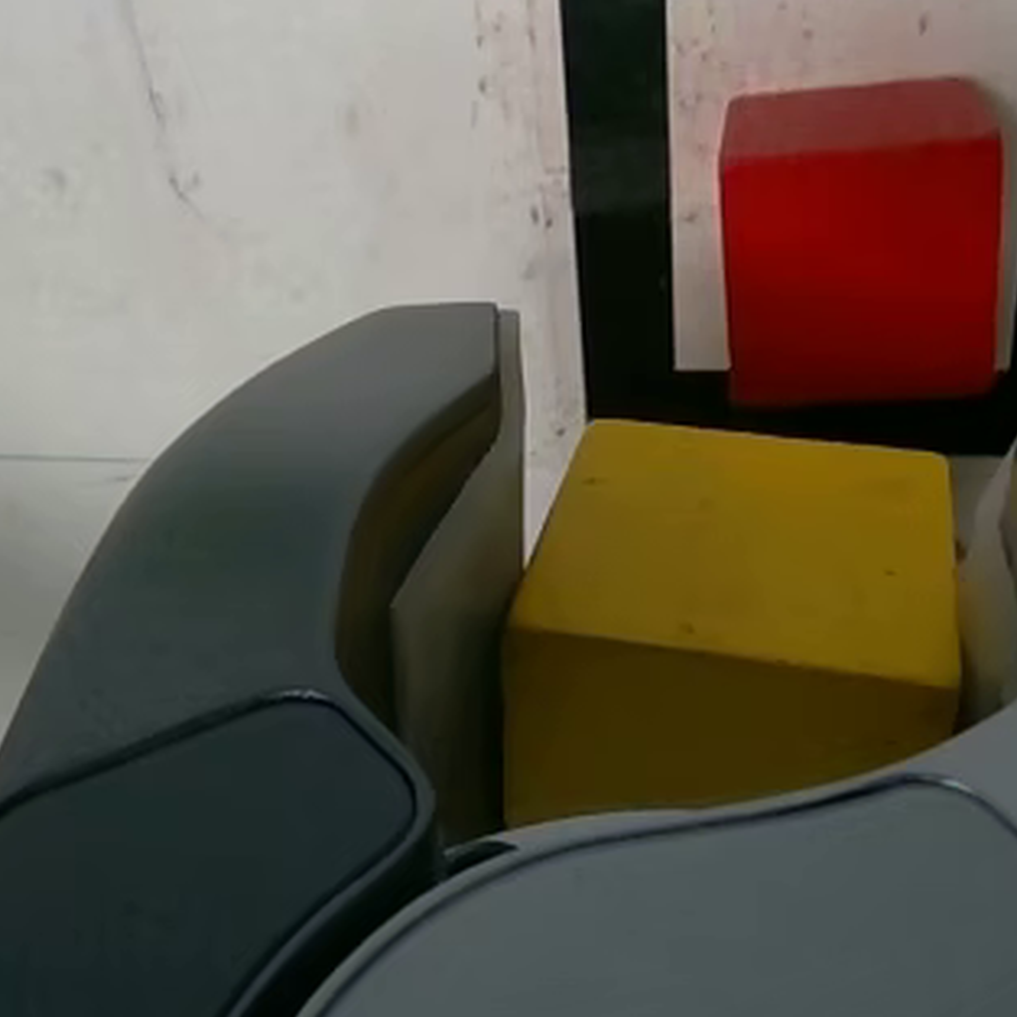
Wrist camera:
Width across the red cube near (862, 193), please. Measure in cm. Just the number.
4.0
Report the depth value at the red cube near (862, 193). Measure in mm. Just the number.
189
